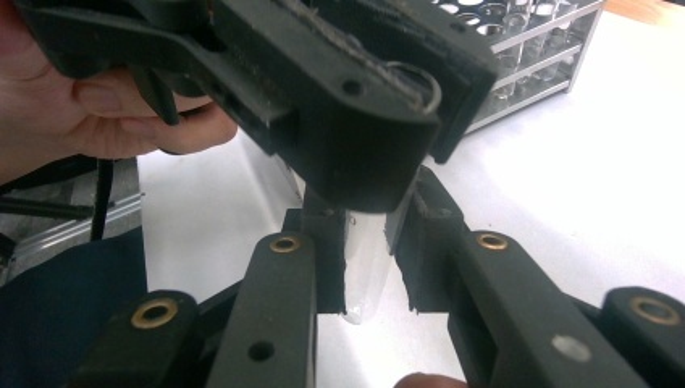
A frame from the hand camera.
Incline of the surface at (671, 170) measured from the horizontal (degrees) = 0
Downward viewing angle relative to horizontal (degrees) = 48
